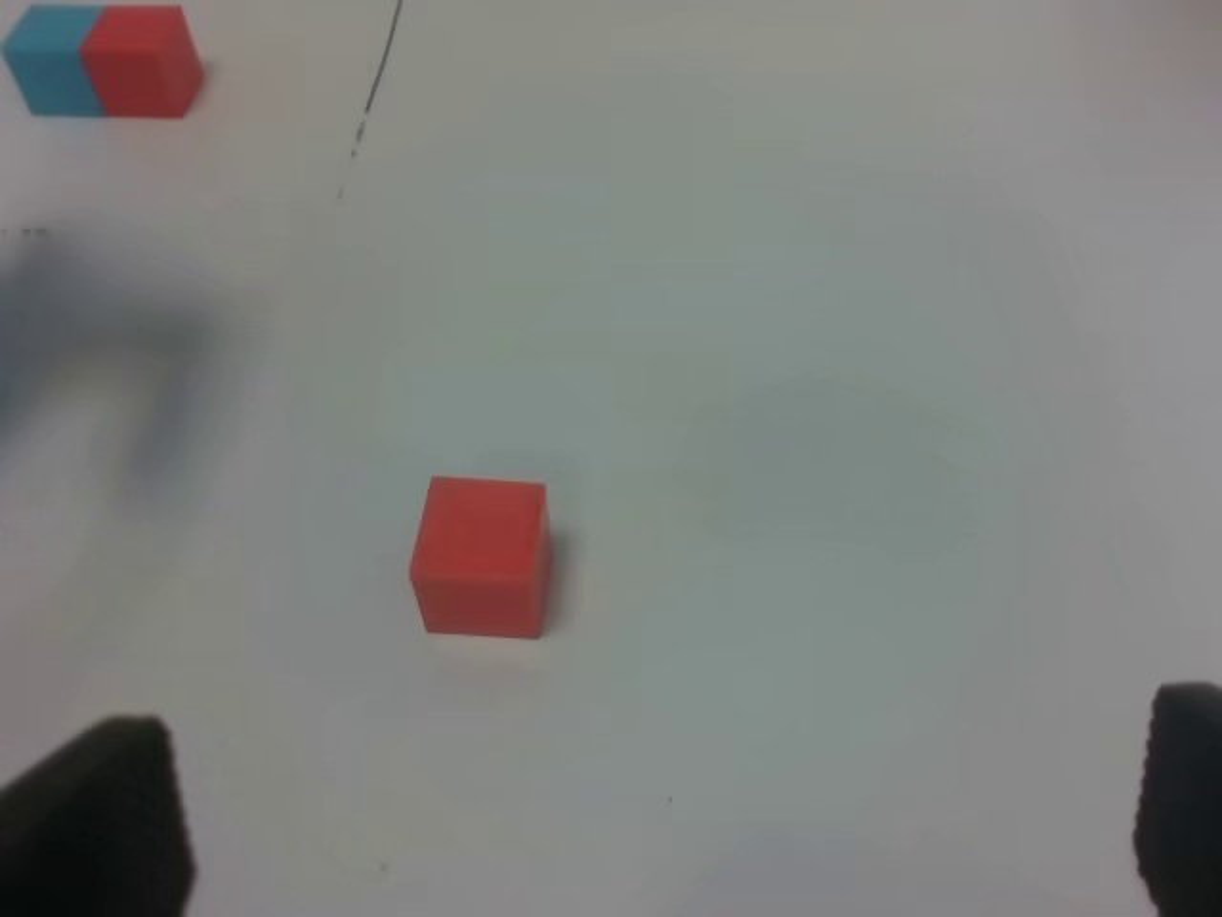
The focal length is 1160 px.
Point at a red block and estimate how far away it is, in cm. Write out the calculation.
Position in the image: (482, 556)
Opposite edges: (476, 634), (486, 479)
Size in the image = sqrt((486 - 476)^2 + (634 - 479)^2) = 155 px
Actual size ≈ 4.7 cm
Depth = focal length * actual size / size in the image = 1160 * 4.7 / 155 = 35.2 cm
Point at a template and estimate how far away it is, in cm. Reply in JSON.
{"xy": [107, 60], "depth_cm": 50.9}
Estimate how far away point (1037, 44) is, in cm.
57.9
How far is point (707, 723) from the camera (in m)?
0.344
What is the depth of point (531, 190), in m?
0.504
